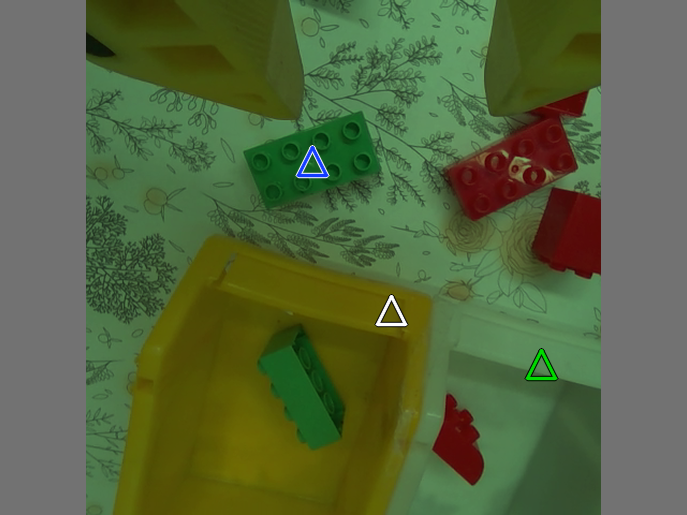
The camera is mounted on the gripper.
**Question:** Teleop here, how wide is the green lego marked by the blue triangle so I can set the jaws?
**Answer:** 3.1 cm

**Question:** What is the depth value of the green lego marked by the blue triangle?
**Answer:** 21.1 cm

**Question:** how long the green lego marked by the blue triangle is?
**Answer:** 6.3 cm

